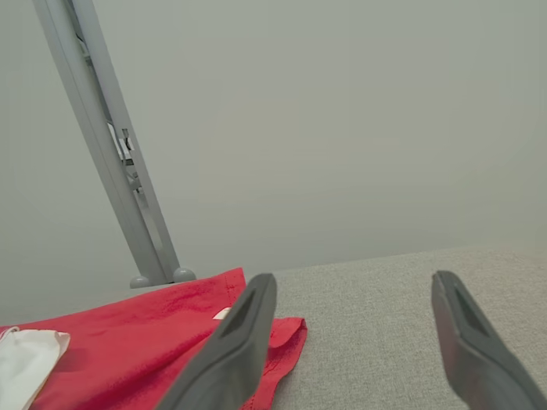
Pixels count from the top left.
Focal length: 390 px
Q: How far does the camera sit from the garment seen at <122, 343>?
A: The depth is 30.3 cm.
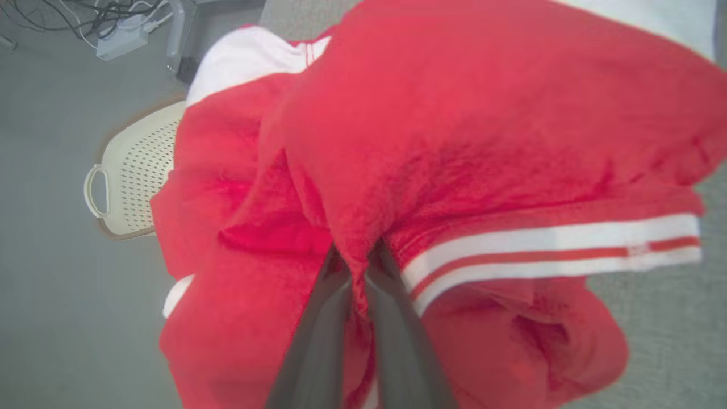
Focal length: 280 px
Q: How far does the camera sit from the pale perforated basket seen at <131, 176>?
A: The depth is 59.3 cm.
